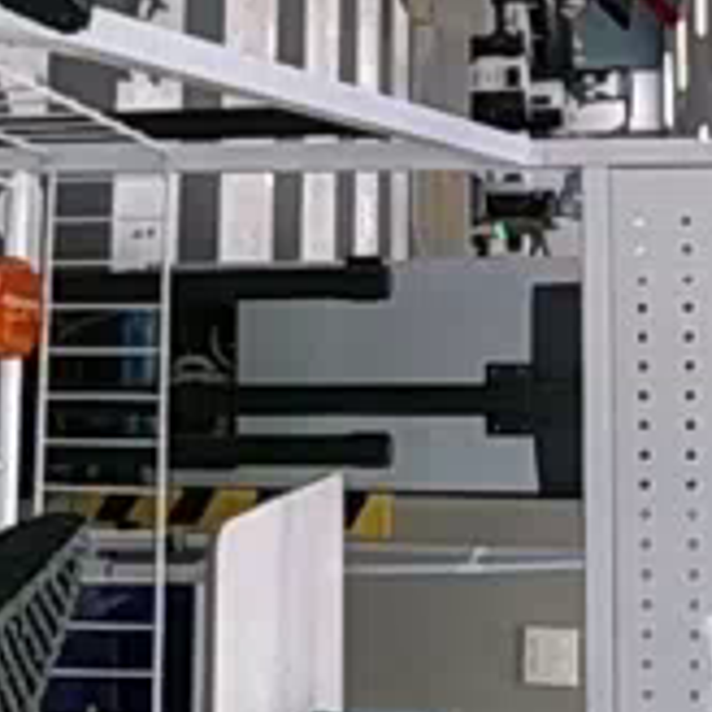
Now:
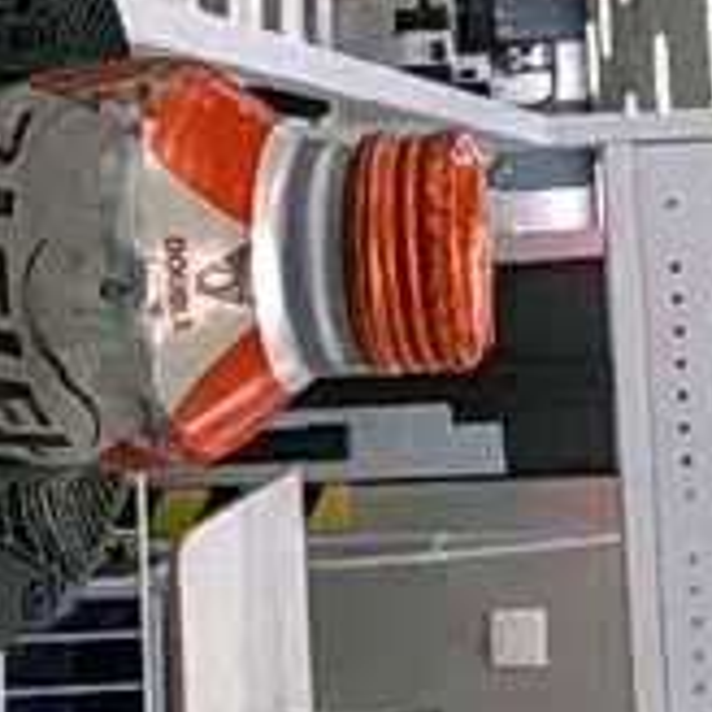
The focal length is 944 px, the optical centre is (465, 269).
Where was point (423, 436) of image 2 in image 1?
[460, 448]
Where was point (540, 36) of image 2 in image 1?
[615, 66]
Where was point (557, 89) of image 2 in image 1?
[631, 118]
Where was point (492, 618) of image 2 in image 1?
[526, 635]
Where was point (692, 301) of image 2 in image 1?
[656, 311]
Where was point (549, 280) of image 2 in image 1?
hidden
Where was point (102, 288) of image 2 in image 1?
moved
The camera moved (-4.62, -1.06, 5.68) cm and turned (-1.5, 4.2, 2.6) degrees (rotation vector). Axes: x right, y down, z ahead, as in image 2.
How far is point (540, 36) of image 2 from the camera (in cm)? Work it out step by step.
In image 1: (615, 66)
Lens distortion: small
Corrected for the turn = (615, 66) rotated by (1.5, -4.2, -2.6) degrees = (536, 37)
Shift in x = 536 - 540 = -4 px, too small to triangulate
Depth ≈ 809.3 cm
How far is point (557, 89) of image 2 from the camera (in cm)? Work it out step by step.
In image 1: (631, 118)
Lens distortion: small
Corrected for the turn = (631, 118) rotated by (1.5, -4.2, -2.6) degrees = (554, 88)
Shift in x = 554 - 557 = -3 px, too small to triangulate
Depth ≈ 812.8 cm
